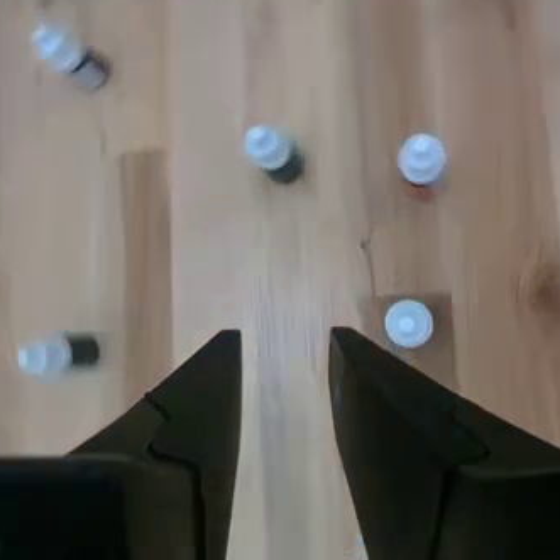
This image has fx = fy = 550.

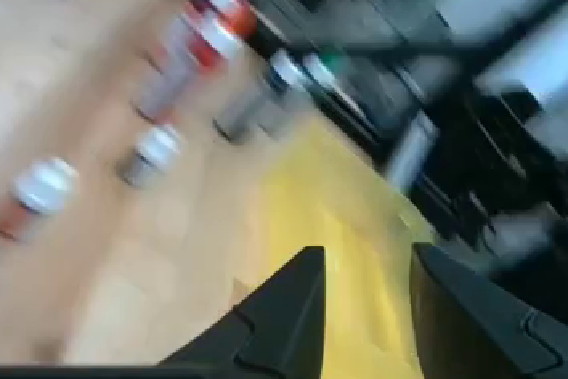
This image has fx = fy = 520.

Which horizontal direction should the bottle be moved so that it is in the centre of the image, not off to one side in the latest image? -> right
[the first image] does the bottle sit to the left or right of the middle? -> right
